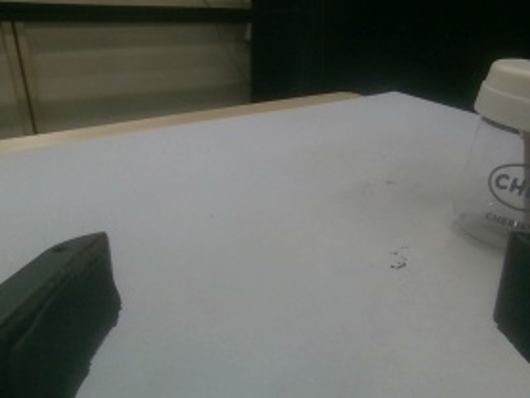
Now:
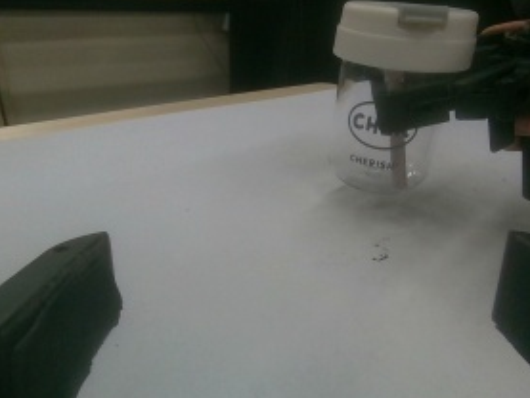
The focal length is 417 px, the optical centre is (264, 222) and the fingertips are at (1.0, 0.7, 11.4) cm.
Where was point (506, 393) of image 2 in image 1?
[519, 397]
